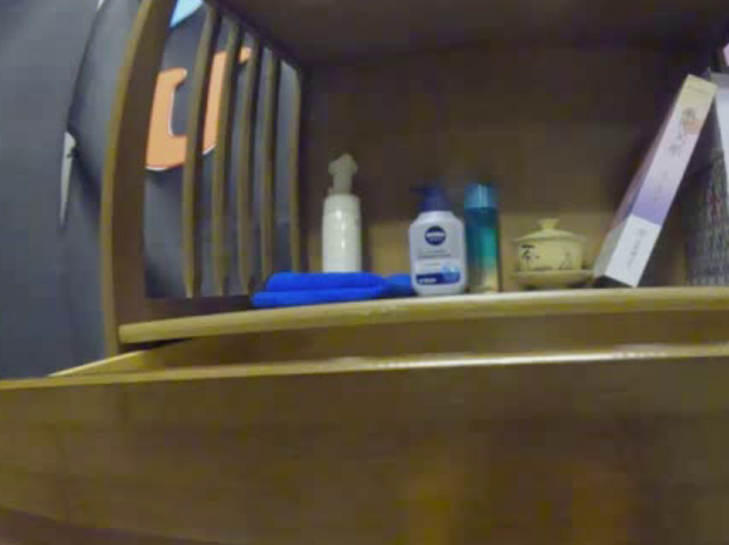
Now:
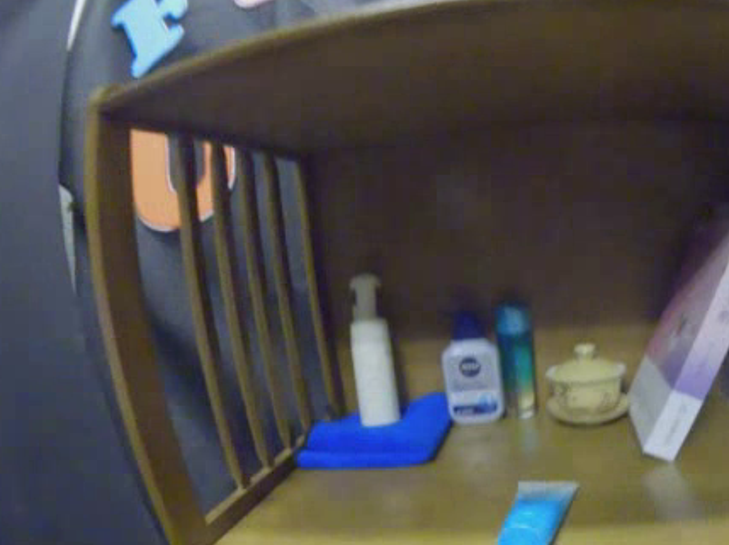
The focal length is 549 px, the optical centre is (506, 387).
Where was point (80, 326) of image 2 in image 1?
[65, 262]
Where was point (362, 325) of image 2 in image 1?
[336, 198]
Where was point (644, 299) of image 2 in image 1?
[606, 193]
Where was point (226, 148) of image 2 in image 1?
[246, 33]
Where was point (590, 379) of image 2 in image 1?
[553, 236]
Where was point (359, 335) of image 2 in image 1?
[331, 207]
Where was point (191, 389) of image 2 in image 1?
hidden
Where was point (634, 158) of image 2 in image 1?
[596, 73]
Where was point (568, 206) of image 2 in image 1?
[535, 108]
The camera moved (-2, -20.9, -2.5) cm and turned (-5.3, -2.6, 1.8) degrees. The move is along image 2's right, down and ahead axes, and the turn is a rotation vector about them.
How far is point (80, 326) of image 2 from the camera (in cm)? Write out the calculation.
Match in image 1: (65, 262)
Lens distortion: too large to triangulate
Depth by eye ~ 88.0 cm
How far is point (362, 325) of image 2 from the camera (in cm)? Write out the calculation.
Match in image 1: (336, 198)
Lens distortion: too large to triangulate
Depth by eye ~ 57.0 cm
